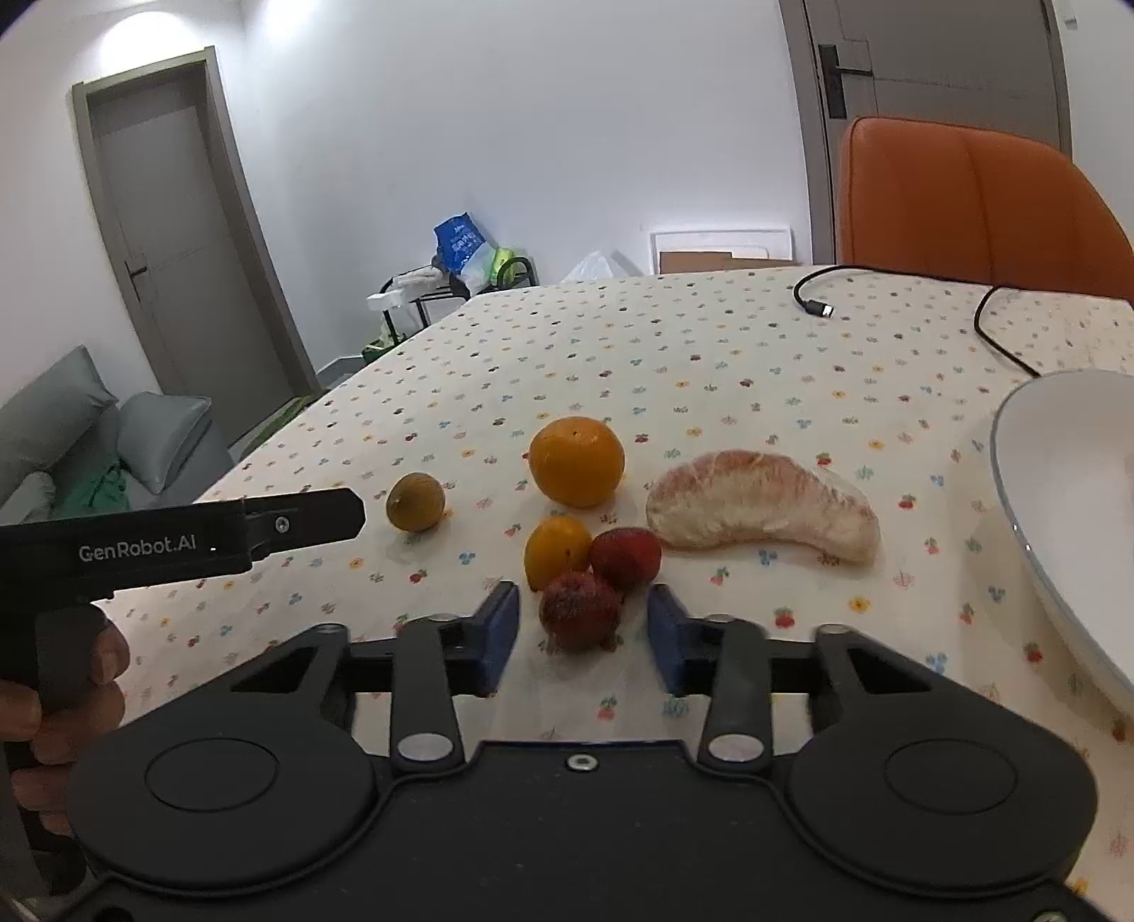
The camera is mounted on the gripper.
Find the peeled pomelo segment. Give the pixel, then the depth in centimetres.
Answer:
(764, 508), 18 centimetres
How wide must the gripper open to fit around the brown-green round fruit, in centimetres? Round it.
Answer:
Around 3 centimetres, I'd say.
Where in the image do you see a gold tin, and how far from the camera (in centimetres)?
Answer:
I don't see a gold tin.
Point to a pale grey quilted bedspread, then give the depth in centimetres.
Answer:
I don't see any pale grey quilted bedspread in this image.
